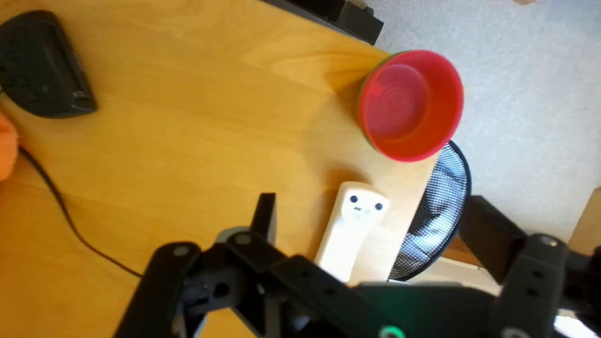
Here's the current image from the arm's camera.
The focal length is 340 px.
1. I'd like the distance from the camera to the surface at (218, 156).
Approximately 403 mm.
2. How far back from the lens is the surface at (219, 150)?
Roughly 401 mm from the viewpoint.
3. Find the pink bowl and give the pixel.
(410, 106)
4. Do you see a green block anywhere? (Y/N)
N.
